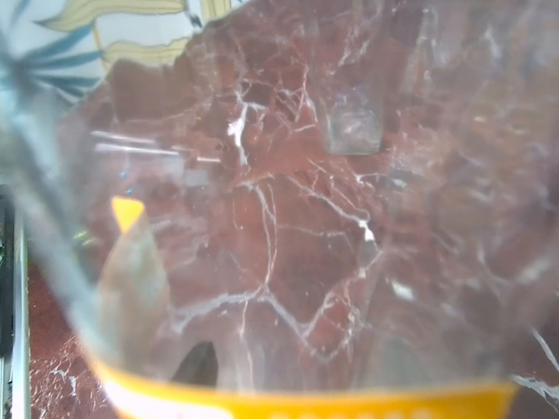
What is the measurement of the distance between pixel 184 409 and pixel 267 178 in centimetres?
29.4

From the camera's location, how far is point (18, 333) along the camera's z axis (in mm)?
298

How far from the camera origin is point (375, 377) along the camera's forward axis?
0.078 metres

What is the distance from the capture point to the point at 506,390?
0.192 metres

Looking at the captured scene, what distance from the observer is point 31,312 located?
30.6 centimetres

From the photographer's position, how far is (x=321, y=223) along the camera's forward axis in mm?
306

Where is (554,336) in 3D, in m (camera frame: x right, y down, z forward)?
(0.185, 0.079, 0.197)

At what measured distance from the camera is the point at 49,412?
0.854ft

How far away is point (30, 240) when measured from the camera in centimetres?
34.6

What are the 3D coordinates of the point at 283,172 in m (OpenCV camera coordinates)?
(0.006, -0.042, 0.353)

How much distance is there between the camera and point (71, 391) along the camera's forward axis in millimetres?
263

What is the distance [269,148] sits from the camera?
382 millimetres

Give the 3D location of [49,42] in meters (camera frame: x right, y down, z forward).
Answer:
(-0.336, -0.230, 0.443)
